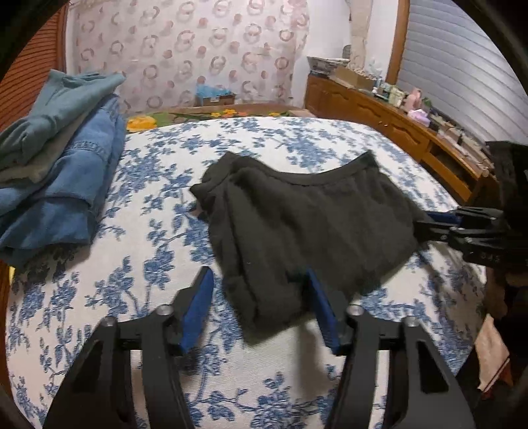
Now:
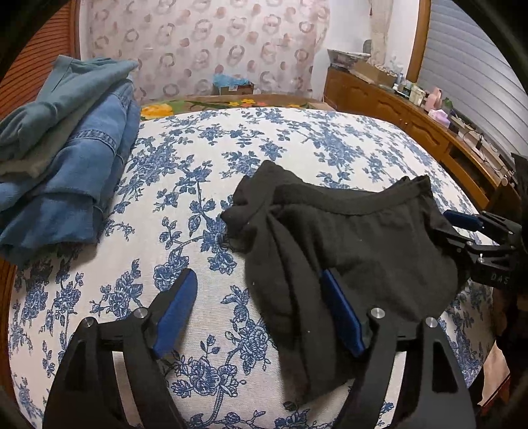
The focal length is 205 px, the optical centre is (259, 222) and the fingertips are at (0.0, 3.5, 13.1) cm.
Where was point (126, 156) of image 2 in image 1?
[114, 167]
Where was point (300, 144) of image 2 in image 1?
[274, 149]
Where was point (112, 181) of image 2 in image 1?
[103, 189]
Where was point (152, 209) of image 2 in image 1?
[140, 212]
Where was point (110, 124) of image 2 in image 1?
[101, 136]
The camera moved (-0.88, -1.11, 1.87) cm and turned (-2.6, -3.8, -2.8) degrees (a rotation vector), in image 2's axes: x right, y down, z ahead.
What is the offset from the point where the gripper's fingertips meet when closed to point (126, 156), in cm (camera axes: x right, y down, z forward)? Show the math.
In image 1: (114, 167)
Lens distortion: too large to triangulate
Depth by eye ≈ 19.5 cm
Right of the camera ≈ -15.6 cm
Down from the camera ≈ -7.7 cm
Offset = (right, down, depth) - fingertips = (-15.6, -7.7, 19.5) - (0.0, 3.5, 13.1) = (-15.6, -11.2, 6.4) cm
Between the fingers? no
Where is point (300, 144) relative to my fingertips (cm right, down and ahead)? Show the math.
In image 1: (274, 149)
Lens distortion: small
Without the rotation = (274, 149) rotated by (2.6, 3.8, 2.8) degrees = (292, 139)
Disparity in x = 292 - 300 = -8 px, too small to triangulate
Depth by eye ≈ 24.4 cm
Right of the camera ≈ 5.2 cm
Down from the camera ≈ -9.9 cm
Offset = (right, down, depth) - fingertips = (5.2, -9.9, 24.4) - (0.0, 3.5, 13.1) = (5.2, -13.4, 11.3) cm
Between the fingers? no
